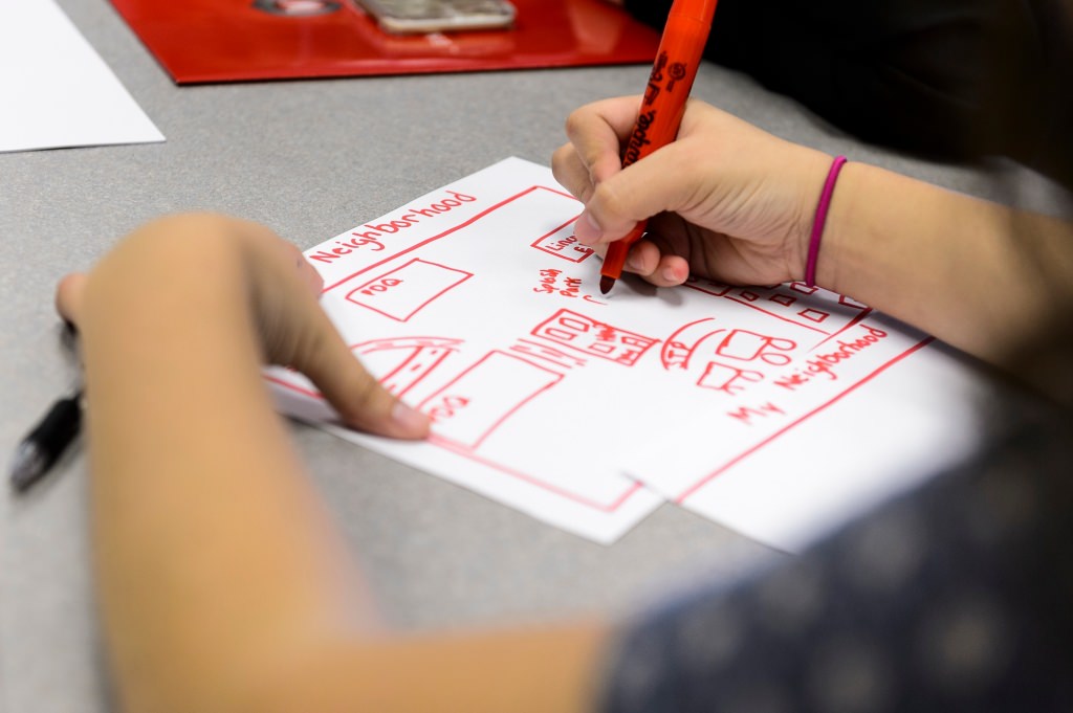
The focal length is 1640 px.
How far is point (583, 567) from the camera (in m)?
0.496
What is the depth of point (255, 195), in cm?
69.2
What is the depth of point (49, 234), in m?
0.642
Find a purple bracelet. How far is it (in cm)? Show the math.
Position in the image: (820, 220)
Edges: (805, 283), (838, 157)
Apparent size = sqrt((838 - 805)^2 + (283 - 157)^2) = 130 px
True size ≈ 5.2 cm
Distance from the camera = focal length * true size / apparent size = 1640 * 5.2 / 130 = 65.6 cm
